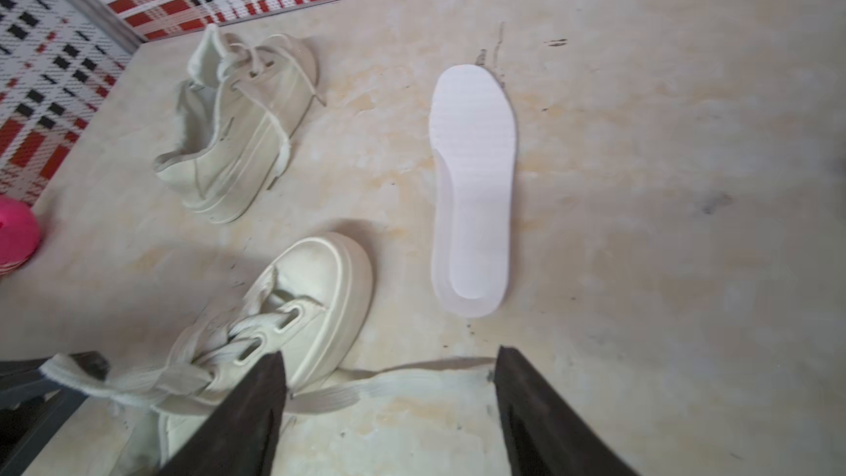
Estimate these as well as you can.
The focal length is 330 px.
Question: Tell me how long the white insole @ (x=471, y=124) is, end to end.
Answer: It's about 23.7 centimeters long.

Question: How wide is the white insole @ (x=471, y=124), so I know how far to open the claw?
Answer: It measures about 6.6 centimeters.

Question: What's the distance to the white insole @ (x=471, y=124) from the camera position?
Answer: 32.4 centimeters.

